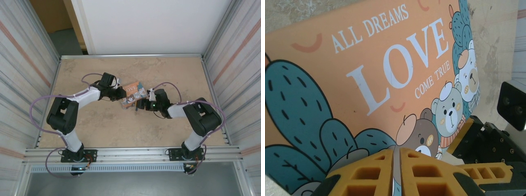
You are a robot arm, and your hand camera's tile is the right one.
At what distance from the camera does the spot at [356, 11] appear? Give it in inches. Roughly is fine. 3 inches
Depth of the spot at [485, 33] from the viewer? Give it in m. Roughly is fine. 0.35 meters
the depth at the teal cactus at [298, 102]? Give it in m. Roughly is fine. 0.06 meters
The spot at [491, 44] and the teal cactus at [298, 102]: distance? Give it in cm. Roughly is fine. 44 centimeters
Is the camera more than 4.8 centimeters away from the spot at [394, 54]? Yes
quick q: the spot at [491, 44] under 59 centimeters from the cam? Yes
